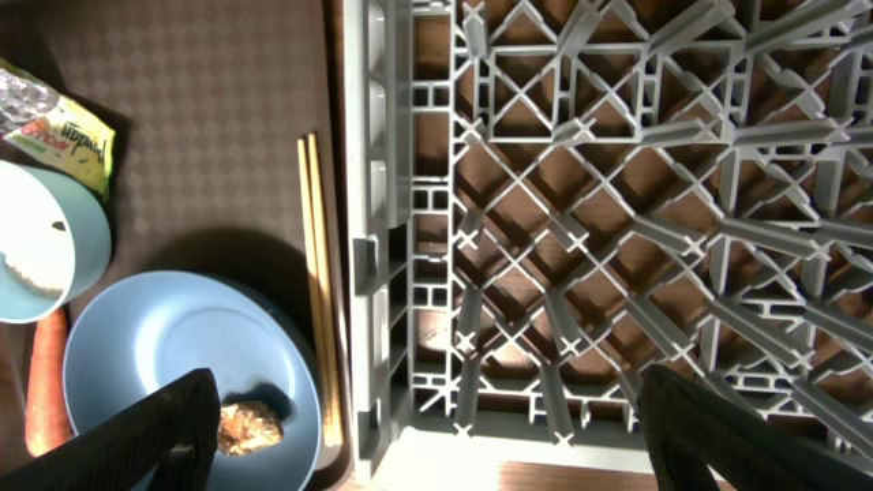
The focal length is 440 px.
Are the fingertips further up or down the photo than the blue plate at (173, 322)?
down
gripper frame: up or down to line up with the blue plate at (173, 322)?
down
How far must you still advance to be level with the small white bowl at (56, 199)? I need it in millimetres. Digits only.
216
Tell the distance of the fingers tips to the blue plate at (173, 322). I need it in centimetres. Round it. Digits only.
33
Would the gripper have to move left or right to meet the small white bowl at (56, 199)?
left
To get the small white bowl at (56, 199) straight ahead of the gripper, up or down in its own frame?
down
